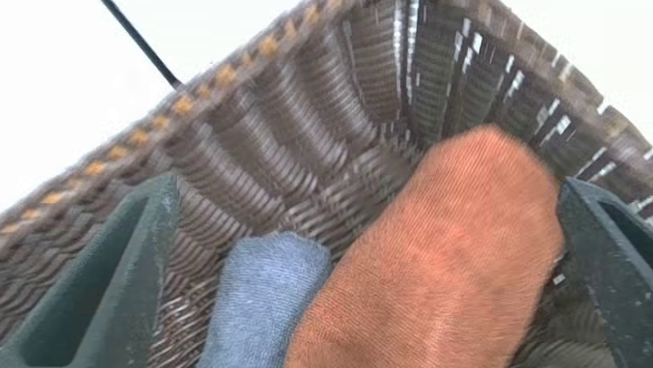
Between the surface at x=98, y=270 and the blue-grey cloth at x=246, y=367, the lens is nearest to the surface at x=98, y=270.
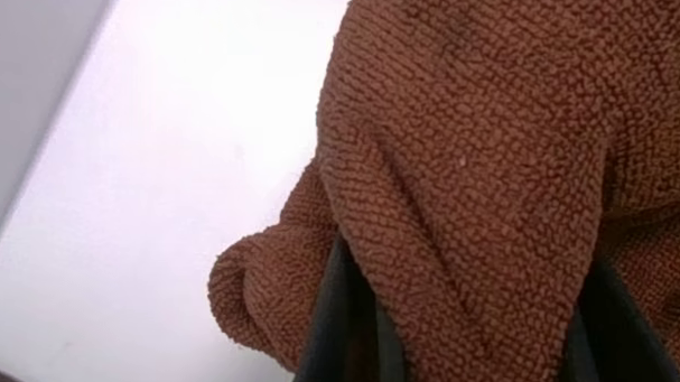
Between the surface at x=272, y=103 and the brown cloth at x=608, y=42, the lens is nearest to the brown cloth at x=608, y=42.
